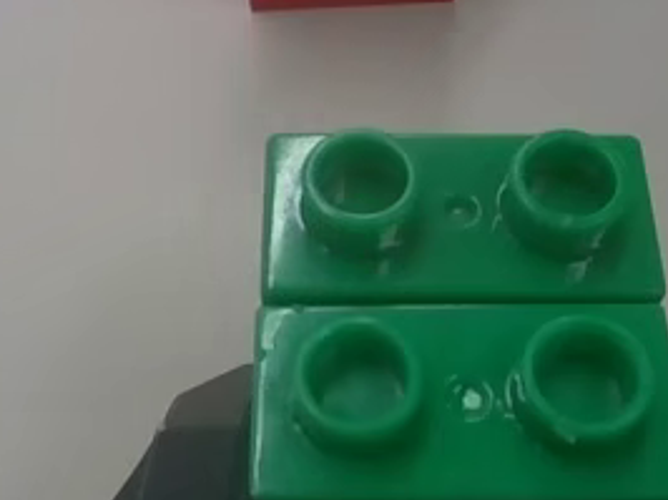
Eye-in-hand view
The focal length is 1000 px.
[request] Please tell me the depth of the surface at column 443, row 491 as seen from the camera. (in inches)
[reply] approx. 2.8in
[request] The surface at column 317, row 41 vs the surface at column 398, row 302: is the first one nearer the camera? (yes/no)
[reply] no
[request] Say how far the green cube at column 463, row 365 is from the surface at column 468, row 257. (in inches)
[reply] approx. 0.4in
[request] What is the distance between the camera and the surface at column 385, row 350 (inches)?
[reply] approx. 3.0in
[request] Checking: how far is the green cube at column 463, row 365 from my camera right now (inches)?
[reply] approx. 3.0in
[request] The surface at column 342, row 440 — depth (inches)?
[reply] approx. 2.8in
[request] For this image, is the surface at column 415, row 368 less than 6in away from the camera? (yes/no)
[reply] yes
